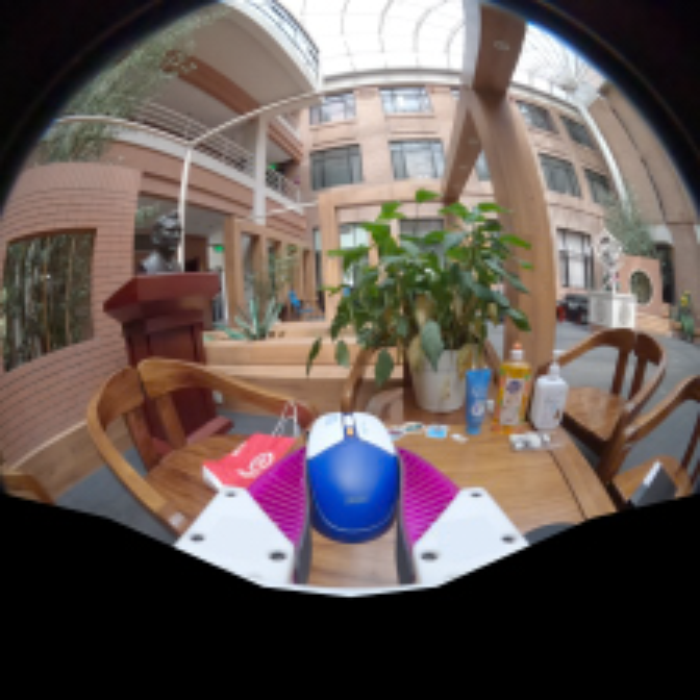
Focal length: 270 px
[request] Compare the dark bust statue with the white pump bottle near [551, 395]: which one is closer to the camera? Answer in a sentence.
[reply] The white pump bottle is closest.
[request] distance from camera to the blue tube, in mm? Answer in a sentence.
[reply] That's 575 millimetres.
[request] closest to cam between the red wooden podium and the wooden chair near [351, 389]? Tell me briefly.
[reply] the wooden chair
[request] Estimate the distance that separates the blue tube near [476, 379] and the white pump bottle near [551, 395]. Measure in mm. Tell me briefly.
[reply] Roughly 209 millimetres.
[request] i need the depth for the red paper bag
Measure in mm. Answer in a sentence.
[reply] It's roughly 697 millimetres from the lens.
